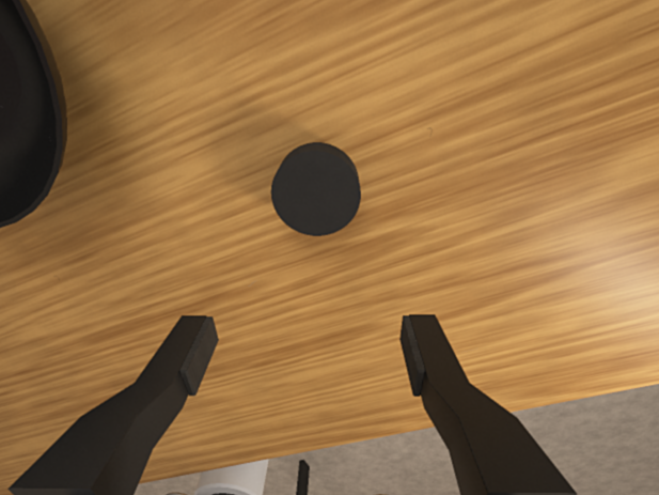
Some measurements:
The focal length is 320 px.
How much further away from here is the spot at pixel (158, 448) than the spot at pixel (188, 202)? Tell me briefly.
Something like 0.172 meters.
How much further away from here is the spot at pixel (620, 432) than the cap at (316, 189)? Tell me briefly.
Something like 1.391 meters.
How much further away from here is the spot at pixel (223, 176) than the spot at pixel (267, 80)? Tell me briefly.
Something like 0.031 meters.
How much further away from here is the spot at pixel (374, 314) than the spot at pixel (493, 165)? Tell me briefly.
Something like 0.069 meters.
